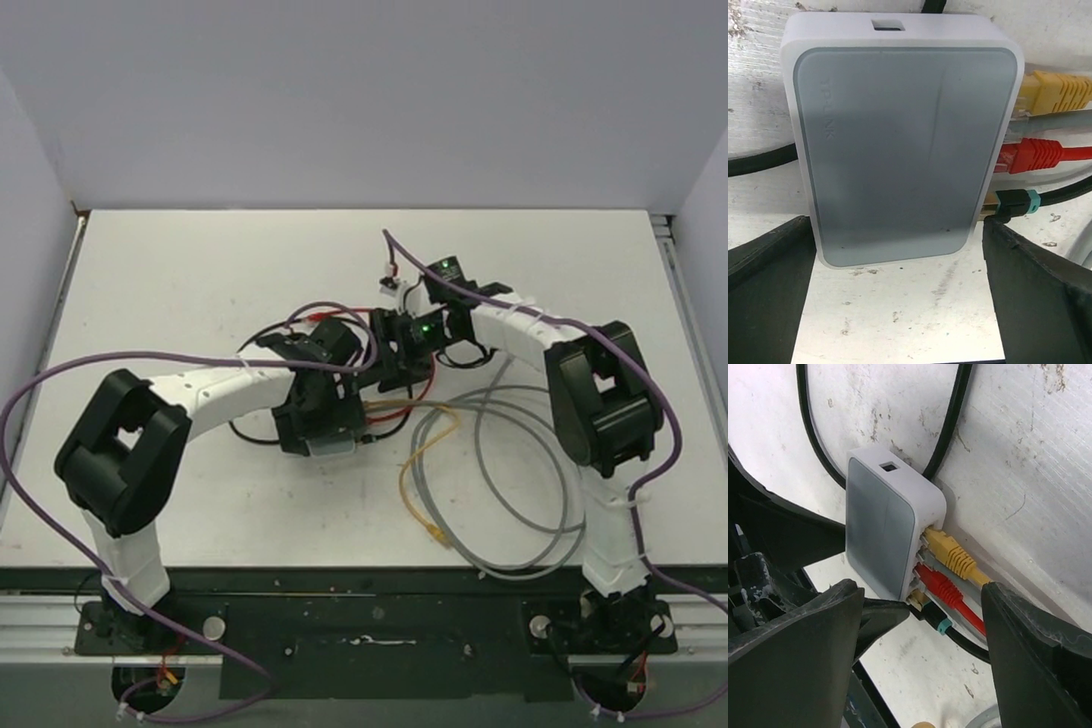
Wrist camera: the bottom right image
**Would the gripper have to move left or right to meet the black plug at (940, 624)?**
right

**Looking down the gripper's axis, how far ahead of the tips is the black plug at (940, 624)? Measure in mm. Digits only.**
16

